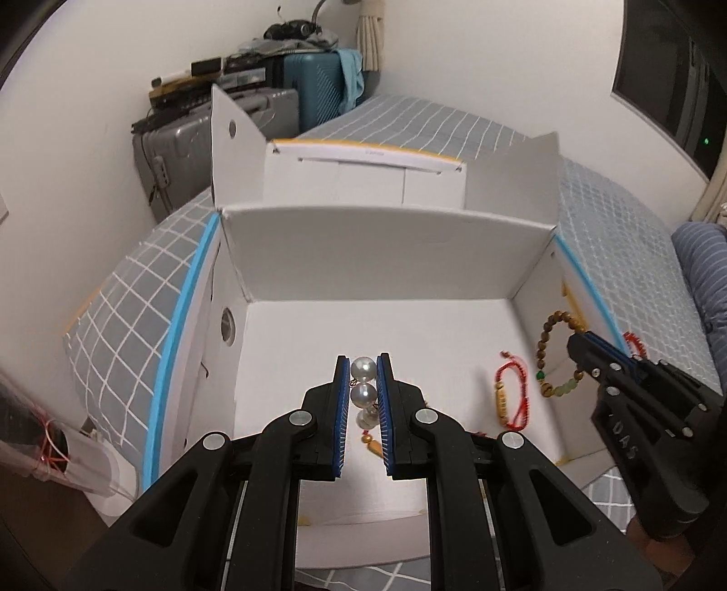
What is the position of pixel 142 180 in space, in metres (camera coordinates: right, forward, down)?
(-0.584, 0.525, -0.315)

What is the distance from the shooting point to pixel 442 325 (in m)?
0.29

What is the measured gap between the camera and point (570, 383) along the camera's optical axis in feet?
0.49

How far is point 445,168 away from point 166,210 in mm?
659

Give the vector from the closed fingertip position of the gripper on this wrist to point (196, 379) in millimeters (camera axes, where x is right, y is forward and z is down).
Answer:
(-105, 21, 17)

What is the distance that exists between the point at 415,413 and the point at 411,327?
0.21 metres

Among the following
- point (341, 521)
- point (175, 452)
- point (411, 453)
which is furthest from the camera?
point (341, 521)

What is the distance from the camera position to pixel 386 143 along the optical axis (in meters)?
0.67

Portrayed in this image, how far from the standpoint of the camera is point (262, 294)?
279mm

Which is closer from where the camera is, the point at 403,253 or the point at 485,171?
the point at 403,253

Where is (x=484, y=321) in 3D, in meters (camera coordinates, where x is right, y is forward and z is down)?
(0.143, 0.301, 0.026)

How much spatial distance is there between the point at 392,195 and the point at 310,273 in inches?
9.49

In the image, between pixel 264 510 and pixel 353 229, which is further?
pixel 353 229

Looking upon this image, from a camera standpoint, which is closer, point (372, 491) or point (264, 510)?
point (264, 510)

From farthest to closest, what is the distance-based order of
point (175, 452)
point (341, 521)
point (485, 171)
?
1. point (485, 171)
2. point (341, 521)
3. point (175, 452)

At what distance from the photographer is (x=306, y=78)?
635 millimetres

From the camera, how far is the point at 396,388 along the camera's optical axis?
91 millimetres

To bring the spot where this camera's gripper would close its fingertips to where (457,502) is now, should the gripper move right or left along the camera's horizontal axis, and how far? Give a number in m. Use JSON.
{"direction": "right", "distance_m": 0.020}

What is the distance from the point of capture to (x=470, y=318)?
0.30 metres

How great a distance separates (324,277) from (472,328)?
171mm

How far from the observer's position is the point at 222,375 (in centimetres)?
19.9

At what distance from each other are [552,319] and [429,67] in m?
1.16

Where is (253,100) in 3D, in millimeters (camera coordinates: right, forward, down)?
(-273, 538, -500)

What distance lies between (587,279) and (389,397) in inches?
9.37

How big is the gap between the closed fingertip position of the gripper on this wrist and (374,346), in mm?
140

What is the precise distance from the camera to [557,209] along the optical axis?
237 millimetres

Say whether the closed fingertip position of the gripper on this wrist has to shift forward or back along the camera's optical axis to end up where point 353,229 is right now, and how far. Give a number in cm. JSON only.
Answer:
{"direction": "forward", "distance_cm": 9.7}
